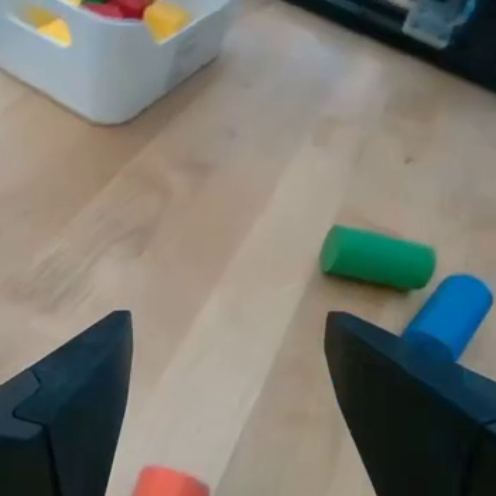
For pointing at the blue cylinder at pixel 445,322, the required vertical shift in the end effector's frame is down.
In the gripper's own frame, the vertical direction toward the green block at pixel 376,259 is down.
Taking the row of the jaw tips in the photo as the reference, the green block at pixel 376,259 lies above it.
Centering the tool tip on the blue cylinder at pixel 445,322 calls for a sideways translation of 0.130 m right.
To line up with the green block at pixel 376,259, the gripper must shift right.
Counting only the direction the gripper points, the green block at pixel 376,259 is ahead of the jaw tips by 0.158 m.
